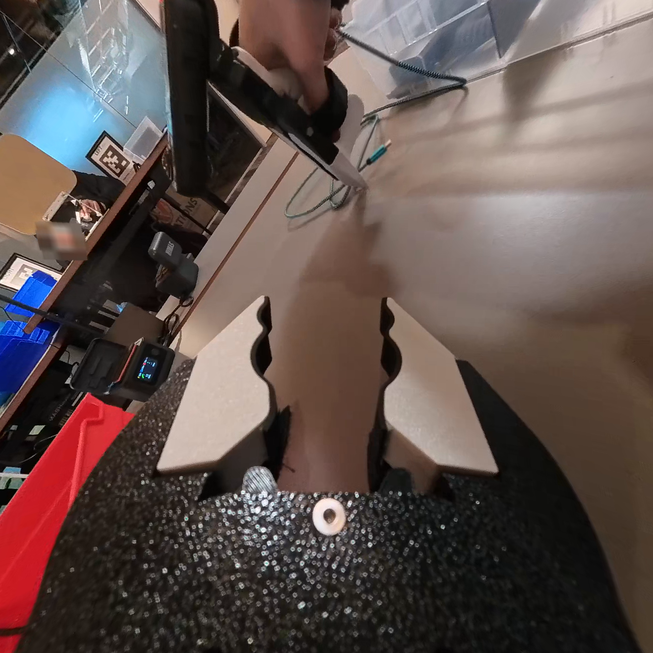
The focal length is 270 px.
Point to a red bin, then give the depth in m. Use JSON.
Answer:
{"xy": [53, 477], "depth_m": 0.208}

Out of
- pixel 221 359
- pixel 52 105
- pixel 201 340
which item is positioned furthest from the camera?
pixel 52 105

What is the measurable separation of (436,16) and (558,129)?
15.3cm

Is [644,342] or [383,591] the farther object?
[644,342]

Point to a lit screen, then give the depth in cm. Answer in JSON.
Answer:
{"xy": [141, 371], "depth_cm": 36.4}

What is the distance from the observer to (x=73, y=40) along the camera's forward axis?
2.521 m

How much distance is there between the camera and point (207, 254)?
54.3 centimetres

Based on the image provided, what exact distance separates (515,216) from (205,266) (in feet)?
1.618

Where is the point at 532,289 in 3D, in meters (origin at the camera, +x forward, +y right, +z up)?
(0.144, 0.108, 0.019)

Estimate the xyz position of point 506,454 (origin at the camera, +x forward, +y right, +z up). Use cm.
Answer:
(6.4, 4.2, -3.0)

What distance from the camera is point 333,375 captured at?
0.663ft

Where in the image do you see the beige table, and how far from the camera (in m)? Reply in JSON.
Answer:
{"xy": [495, 247], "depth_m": 0.168}

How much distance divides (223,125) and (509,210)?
4.288 meters

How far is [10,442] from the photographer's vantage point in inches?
55.26

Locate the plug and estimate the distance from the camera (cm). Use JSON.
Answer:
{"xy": [379, 154], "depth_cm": 29.6}

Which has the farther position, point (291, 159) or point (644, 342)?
point (291, 159)

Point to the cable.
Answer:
(319, 205)

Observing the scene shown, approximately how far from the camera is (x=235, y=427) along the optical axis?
69 mm

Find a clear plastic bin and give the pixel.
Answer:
(459,42)

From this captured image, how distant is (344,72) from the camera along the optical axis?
0.529 metres

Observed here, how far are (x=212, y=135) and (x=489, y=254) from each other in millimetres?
4221

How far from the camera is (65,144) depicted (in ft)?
8.820

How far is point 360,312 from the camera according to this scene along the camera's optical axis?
21.4 centimetres
